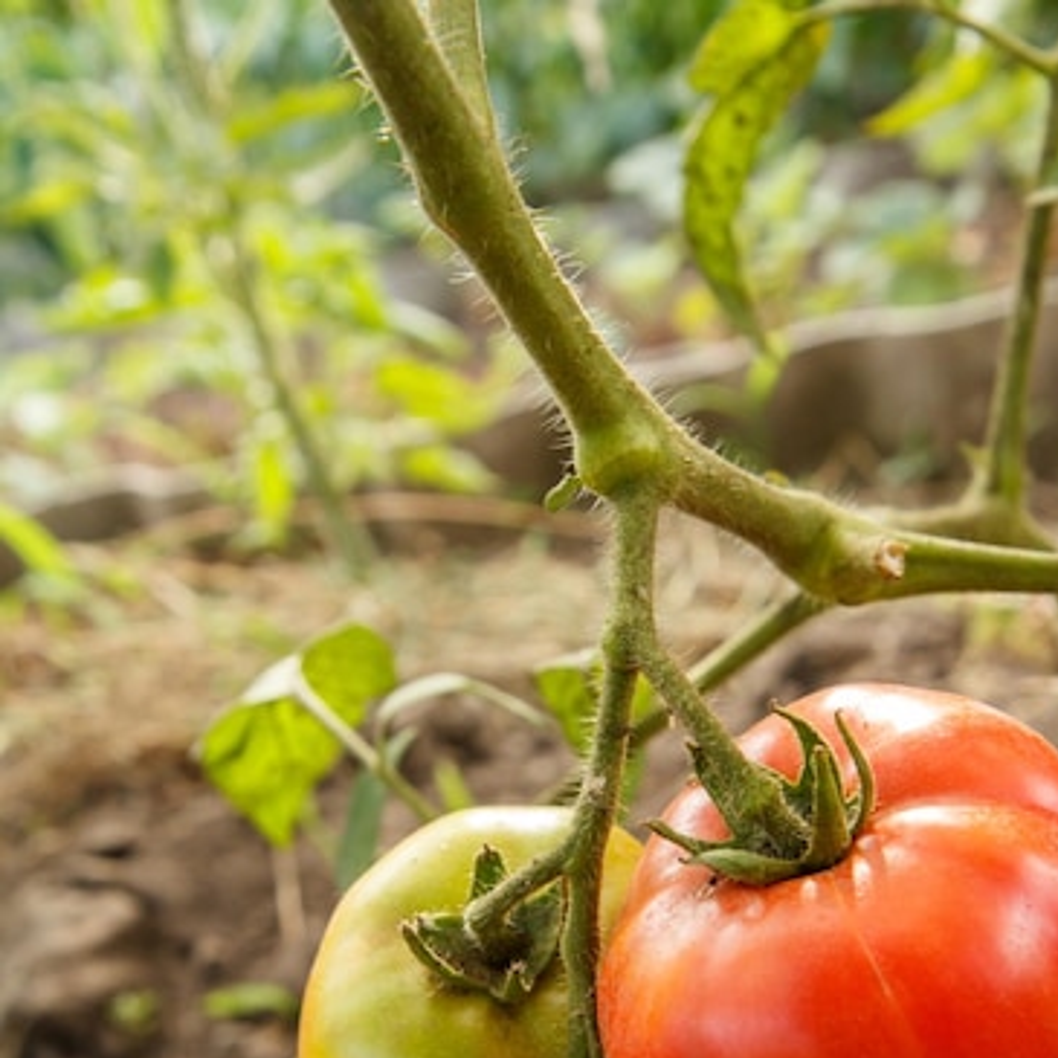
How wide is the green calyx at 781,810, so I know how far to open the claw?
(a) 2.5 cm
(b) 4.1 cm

a

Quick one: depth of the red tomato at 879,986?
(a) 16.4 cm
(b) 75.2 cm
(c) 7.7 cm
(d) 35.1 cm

d

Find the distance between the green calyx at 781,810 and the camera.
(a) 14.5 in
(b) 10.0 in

a

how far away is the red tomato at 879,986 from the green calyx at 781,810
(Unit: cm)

3.0 cm

